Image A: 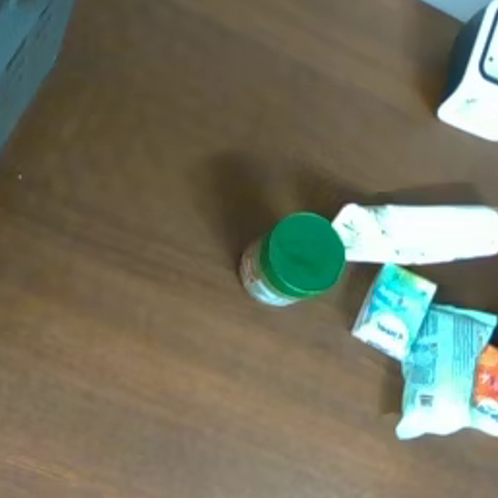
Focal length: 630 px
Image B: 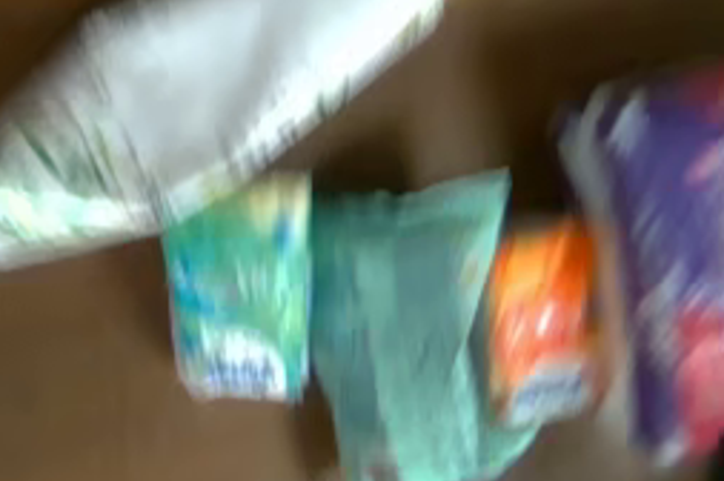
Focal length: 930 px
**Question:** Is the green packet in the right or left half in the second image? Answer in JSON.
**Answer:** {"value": "left"}

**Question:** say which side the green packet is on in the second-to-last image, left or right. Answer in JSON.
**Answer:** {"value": "right"}

